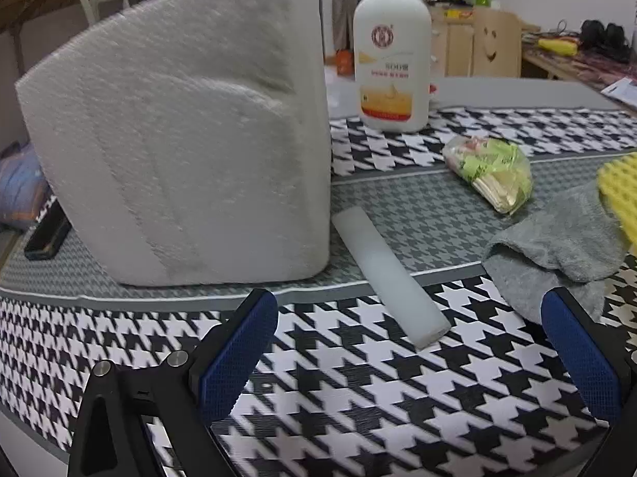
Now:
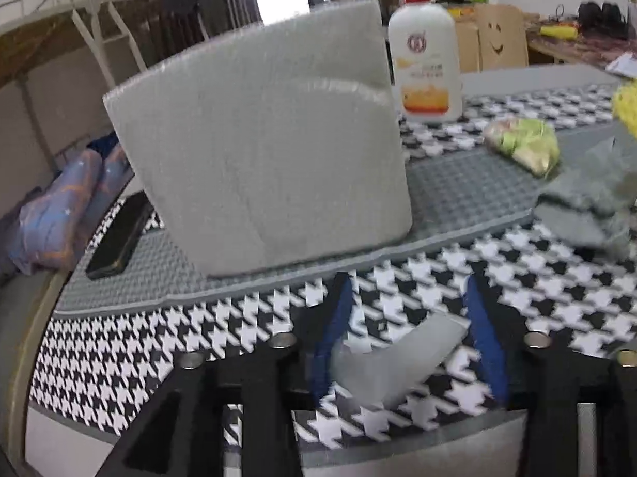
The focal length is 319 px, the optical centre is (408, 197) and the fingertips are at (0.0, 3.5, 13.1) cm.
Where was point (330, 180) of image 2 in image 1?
[221, 202]
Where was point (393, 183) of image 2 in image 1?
[299, 211]
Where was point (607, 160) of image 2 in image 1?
[589, 207]
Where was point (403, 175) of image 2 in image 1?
[316, 200]
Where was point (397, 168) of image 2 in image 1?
[303, 193]
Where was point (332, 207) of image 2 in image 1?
[227, 233]
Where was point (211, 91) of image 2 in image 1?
[92, 82]
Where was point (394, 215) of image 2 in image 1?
[300, 249]
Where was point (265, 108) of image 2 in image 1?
[144, 108]
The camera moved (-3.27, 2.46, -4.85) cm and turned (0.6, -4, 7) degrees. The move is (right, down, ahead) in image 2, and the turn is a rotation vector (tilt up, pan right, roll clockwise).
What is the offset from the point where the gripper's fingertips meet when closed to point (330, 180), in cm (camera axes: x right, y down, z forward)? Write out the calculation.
Same point in image 1: (221, 202)
Lens distortion: too large to triangulate
Depth by eye ≈ 18.7 cm
Right of the camera = (x - centre x) * depth / focal length = (330 - 408) * 18.7 / 319 = -4.6 cm
Down from the camera = (y - centre y) * depth / focal length = (180 - 197) * 18.7 / 319 = -1.0 cm
Offset = (right, down, depth) - fingertips = (-4.6, -1.0, 18.7) - (0.0, 3.5, 13.1) = (-4.6, -4.5, 5.6) cm
Between the fingers? no
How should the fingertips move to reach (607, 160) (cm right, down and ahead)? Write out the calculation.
Same point in image 1: (589, 207)
Lens distortion: too large to triangulate
Depth by eye ≈ 21.4 cm
Right of the camera ≈ 15.7 cm
Down from the camera ≈ -2.9 cm
Offset = (right, down, depth) - fingertips = (15.7, -2.9, 21.4) - (0.0, 3.5, 13.1) = (15.7, -6.4, 8.3) cm
Between the fingers? no
